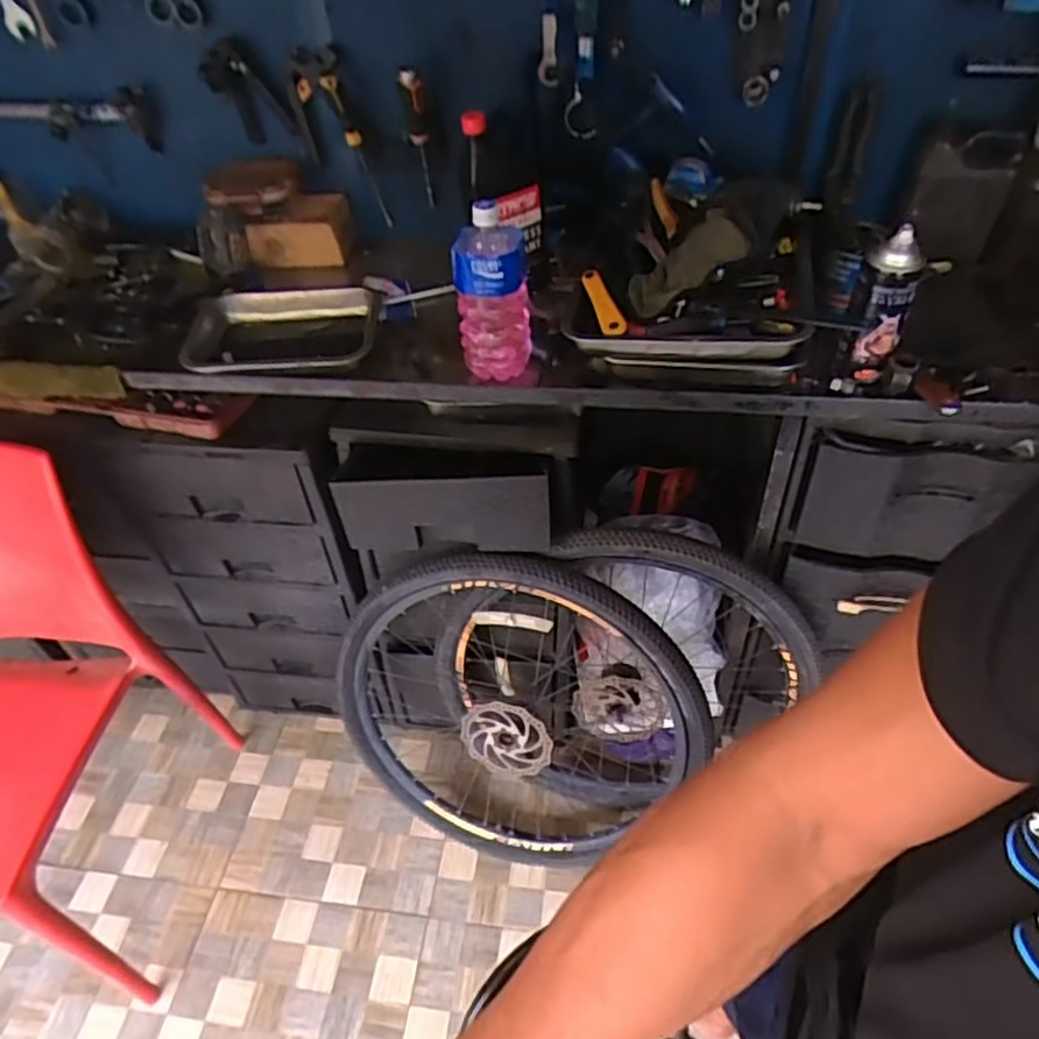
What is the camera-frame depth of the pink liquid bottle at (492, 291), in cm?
90.1
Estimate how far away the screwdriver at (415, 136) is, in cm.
111.0
